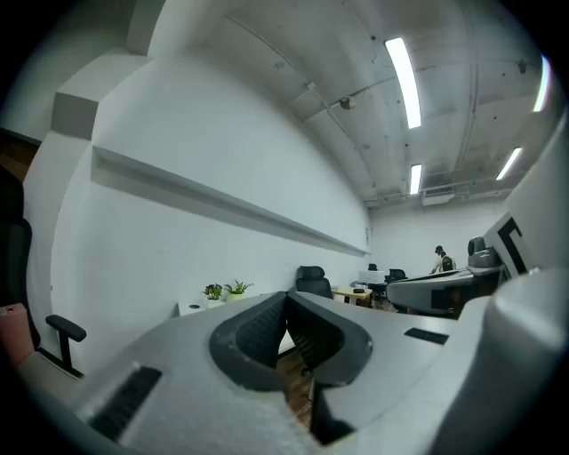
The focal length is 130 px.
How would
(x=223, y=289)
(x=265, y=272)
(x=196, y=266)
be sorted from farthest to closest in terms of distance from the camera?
(x=265, y=272) → (x=223, y=289) → (x=196, y=266)

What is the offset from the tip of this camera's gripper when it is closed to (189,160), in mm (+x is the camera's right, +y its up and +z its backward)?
(-578, 450, -547)

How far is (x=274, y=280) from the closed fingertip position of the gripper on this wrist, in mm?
1224

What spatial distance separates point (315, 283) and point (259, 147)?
4.922 feet

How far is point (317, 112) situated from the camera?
1.608 meters

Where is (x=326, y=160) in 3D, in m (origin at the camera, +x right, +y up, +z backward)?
(0.727, 1.149, -2.135)

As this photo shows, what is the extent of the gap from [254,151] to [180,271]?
3.441 ft

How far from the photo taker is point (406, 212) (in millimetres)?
3738

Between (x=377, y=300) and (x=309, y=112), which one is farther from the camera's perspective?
(x=377, y=300)

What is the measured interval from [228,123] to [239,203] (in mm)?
652

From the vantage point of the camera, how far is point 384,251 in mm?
4017

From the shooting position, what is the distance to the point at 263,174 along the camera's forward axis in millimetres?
1069

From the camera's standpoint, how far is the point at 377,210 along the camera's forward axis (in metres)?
4.483

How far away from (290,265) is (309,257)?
38.8cm

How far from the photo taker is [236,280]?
89.4cm

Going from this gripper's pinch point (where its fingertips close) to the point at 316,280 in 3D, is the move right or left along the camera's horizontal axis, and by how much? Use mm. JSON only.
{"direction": "right", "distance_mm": 364}

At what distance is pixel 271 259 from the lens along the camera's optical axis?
1.246m

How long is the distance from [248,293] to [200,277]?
41.7 centimetres

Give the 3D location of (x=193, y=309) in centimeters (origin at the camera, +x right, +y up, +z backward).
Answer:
(-51.2, -46.8, -59.1)

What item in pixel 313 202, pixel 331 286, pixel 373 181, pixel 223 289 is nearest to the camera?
pixel 223 289

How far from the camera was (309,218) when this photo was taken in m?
1.504

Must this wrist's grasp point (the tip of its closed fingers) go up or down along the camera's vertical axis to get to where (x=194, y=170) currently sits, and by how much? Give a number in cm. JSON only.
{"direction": "up", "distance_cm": 39.0}

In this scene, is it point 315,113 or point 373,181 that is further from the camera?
point 373,181

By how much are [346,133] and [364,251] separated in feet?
9.936

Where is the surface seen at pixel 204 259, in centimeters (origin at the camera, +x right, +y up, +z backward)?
(-54.6, -22.8, -81.1)

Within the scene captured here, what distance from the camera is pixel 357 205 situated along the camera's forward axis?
10.869 ft

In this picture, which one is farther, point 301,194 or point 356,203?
point 356,203
